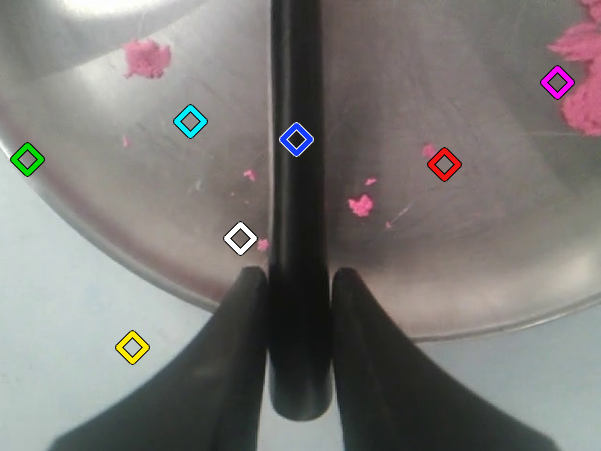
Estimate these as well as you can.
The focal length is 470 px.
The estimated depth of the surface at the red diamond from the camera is 5.1 inches.
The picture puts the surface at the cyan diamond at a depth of 5.1 inches.
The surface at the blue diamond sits 4.7 inches from the camera.
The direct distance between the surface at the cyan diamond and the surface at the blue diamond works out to 1.3 inches.
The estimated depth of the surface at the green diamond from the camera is 5.2 inches.
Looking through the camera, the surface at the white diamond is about 5.3 inches away.
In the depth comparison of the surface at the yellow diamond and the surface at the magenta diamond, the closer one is the surface at the magenta diamond.
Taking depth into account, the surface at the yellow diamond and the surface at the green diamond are 2.7 inches apart.
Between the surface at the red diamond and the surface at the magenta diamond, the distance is 1.4 inches.
